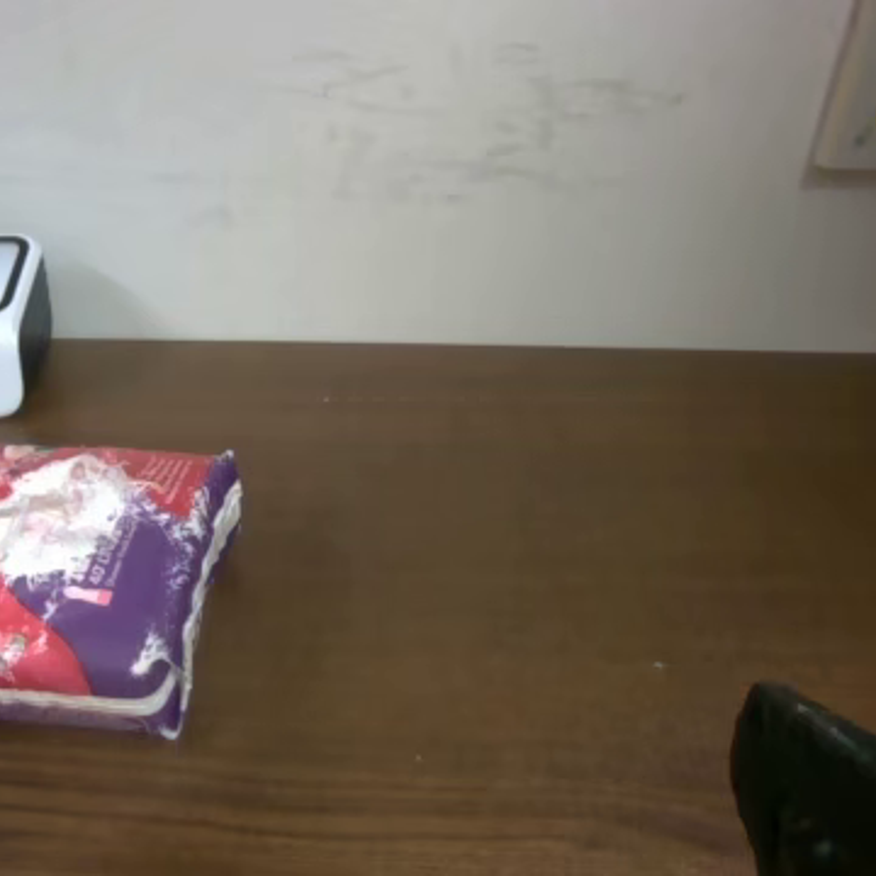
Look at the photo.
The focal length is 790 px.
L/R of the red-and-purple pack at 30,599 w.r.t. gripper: Left
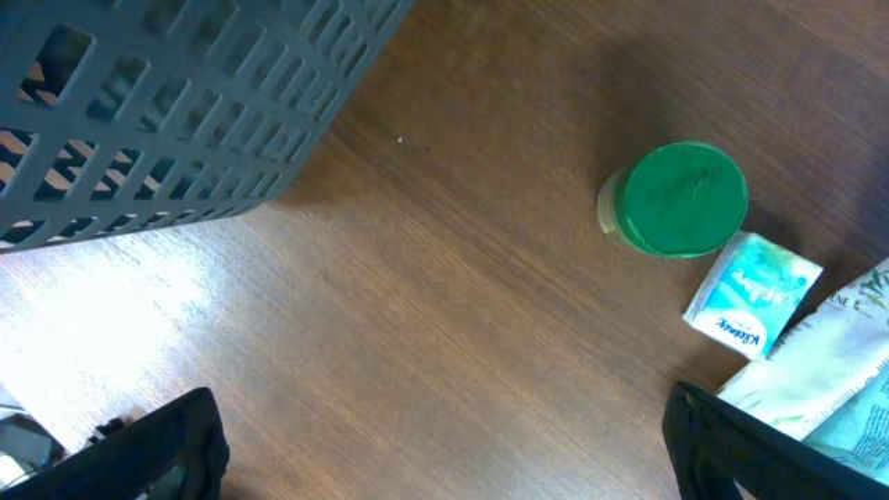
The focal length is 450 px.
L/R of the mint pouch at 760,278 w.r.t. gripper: Right
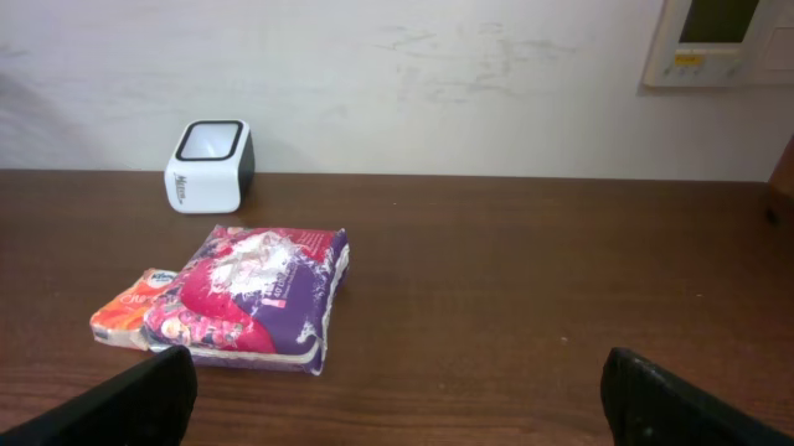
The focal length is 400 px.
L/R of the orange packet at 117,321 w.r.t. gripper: Left
